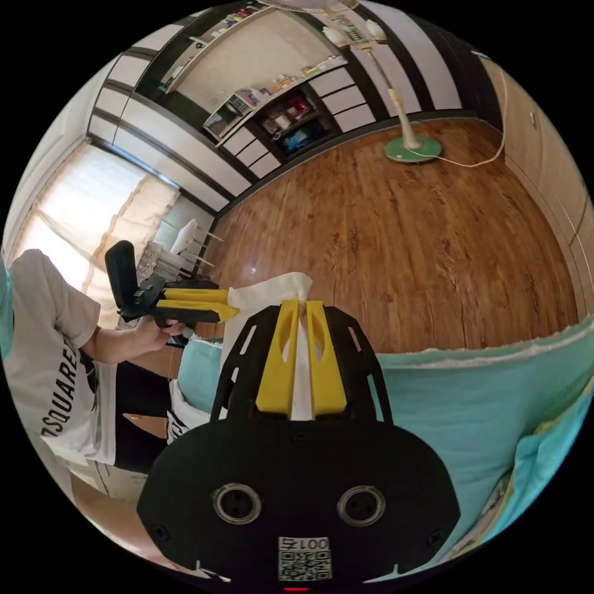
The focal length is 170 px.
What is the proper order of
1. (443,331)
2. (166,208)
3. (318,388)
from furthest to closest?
(166,208), (443,331), (318,388)

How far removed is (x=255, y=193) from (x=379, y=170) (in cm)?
188.6

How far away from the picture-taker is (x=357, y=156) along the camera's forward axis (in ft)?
4.148

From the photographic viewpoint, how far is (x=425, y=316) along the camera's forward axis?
2.154 ft

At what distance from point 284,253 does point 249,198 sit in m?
1.706

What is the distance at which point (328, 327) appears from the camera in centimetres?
9.2

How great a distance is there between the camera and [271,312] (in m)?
0.103

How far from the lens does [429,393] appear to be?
0.169m

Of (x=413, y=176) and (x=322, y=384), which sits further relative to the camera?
(x=413, y=176)

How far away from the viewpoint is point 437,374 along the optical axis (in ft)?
0.561

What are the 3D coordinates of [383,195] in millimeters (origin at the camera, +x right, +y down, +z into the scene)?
(582, -726, 973)

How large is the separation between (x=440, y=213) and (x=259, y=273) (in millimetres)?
1407

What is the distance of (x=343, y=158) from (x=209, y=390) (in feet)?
6.797

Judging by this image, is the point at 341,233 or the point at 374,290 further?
the point at 341,233

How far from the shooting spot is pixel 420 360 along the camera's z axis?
0.630 ft

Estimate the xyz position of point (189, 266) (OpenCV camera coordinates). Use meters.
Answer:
(-1.530, -0.499, 2.116)

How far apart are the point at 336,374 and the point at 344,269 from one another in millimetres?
975

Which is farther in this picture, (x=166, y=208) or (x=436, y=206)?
(x=166, y=208)

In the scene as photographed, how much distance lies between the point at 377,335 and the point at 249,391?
32.27 inches

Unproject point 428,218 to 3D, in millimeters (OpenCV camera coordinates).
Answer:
(737, -471, 749)

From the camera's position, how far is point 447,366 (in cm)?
16.7

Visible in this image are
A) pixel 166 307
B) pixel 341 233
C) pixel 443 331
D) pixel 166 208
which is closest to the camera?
pixel 166 307

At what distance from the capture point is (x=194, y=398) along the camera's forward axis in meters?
0.416
